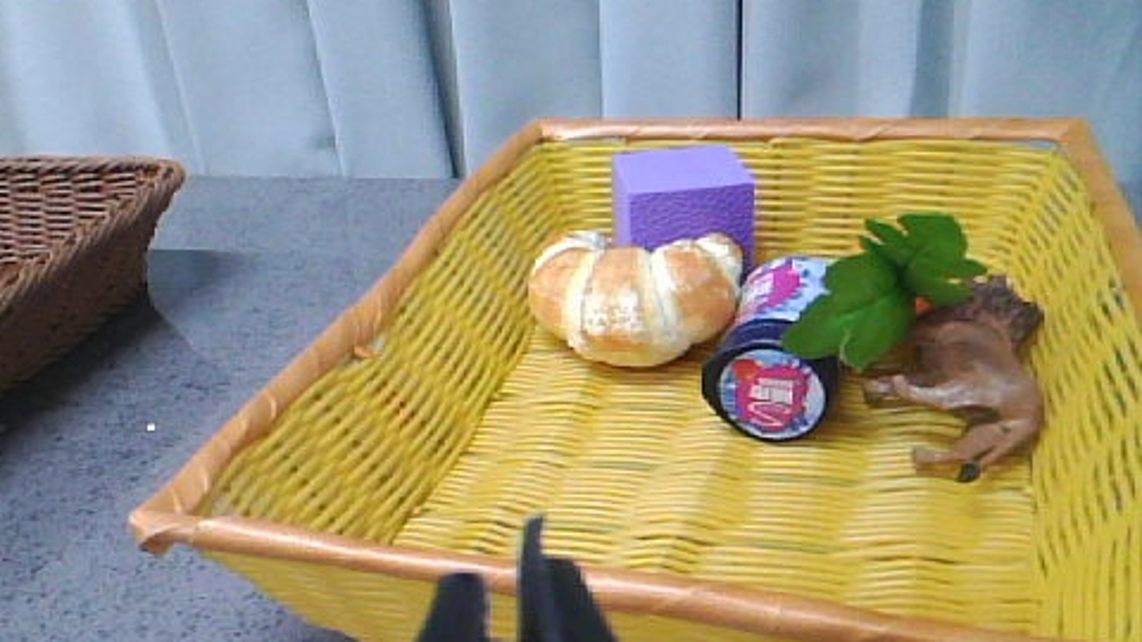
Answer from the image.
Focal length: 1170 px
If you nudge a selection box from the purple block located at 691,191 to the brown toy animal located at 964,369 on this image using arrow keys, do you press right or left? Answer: Right
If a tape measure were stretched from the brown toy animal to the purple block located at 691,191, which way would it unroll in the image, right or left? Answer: Left
